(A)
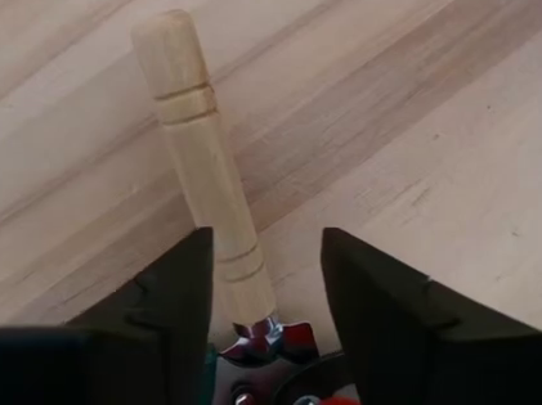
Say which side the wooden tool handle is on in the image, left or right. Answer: left
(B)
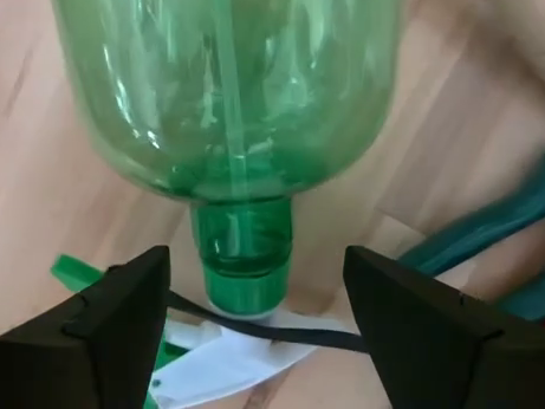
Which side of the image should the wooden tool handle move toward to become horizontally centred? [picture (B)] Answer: left
